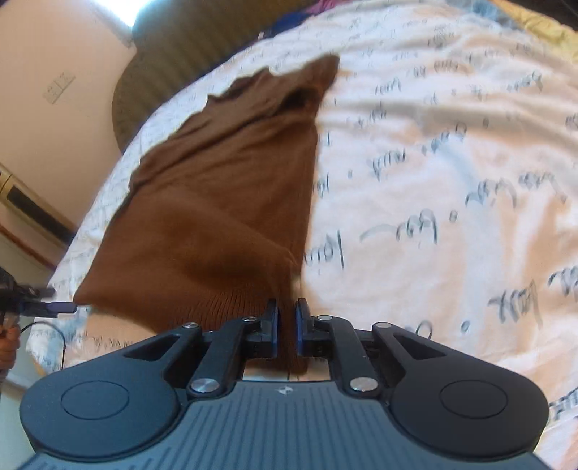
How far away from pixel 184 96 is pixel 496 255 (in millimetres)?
880

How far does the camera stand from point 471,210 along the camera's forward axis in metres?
0.13

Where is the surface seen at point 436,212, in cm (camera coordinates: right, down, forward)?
(9.4, -1.9, 14.8)

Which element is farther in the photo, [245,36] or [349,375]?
[245,36]

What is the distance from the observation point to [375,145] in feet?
0.69

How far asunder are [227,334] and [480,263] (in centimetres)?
13.0

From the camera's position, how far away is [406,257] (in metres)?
0.15

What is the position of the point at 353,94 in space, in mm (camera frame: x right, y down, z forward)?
(78, -171, 270)

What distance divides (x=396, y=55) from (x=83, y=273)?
658 millimetres

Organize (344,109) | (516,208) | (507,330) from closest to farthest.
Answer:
(507,330) → (516,208) → (344,109)

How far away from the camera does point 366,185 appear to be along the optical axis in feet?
0.63

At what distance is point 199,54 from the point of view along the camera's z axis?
1057mm

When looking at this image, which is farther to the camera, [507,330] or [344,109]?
[344,109]

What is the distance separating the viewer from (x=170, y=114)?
0.69 metres

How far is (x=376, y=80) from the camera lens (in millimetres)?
264

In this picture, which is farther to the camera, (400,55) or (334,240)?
(400,55)

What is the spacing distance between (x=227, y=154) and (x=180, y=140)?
0.22 m

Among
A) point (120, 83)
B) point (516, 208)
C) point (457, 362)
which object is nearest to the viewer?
point (457, 362)

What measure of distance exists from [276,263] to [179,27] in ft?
4.62

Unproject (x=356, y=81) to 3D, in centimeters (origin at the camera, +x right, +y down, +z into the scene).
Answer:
(8.9, -20.3, 28.7)

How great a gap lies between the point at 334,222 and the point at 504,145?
14.4cm

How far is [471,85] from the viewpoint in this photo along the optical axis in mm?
174

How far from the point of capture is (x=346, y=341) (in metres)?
0.08
